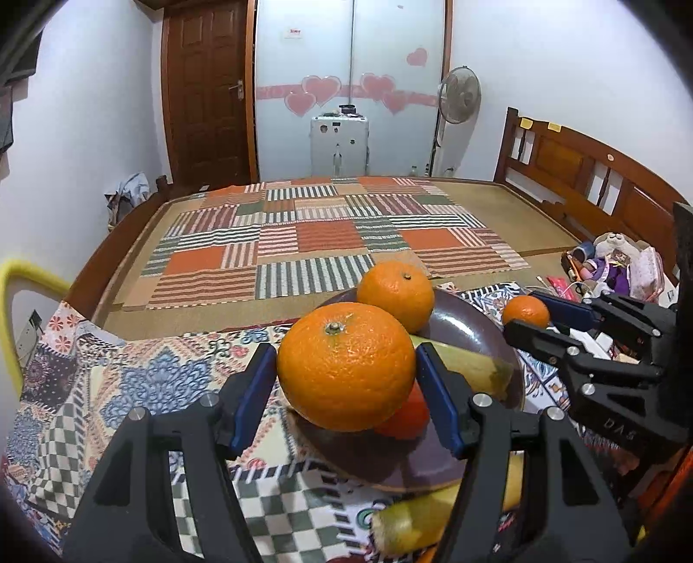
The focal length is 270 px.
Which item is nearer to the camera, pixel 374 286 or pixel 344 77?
pixel 374 286

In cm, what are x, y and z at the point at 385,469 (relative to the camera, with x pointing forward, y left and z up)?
(13.3, -2.4, -11.7)

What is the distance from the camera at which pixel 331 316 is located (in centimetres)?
11.4

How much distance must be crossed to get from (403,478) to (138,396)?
0.228 metres

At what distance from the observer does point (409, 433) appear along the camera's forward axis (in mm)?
140

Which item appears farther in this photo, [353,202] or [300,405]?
[353,202]

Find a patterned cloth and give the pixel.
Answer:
(130, 381)

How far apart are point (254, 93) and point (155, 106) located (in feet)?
3.966

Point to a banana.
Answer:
(416, 520)

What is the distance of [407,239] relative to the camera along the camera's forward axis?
0.759 metres

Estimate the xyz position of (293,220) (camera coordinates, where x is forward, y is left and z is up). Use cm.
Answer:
(83.0, 17.3, 18.8)

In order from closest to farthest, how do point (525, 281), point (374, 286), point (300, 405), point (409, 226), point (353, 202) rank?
point (300, 405) → point (374, 286) → point (525, 281) → point (409, 226) → point (353, 202)

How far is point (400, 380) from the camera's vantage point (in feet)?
0.324

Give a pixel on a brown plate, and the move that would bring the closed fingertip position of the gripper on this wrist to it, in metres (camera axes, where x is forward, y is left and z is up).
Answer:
[472, 329], offset (0.097, -0.118, -0.013)

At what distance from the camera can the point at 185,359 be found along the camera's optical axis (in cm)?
21.0

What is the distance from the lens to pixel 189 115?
5.854 ft

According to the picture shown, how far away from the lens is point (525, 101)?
1.021 m

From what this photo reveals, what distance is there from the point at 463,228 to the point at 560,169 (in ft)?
2.566

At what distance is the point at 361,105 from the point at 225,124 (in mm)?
1256

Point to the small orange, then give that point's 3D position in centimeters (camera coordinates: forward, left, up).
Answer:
(526, 311), at (13.9, -11.2, -2.0)

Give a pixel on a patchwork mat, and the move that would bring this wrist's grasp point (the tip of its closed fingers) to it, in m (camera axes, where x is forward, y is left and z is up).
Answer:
(329, 234), offset (0.632, 0.051, 0.164)

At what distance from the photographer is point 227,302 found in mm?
532
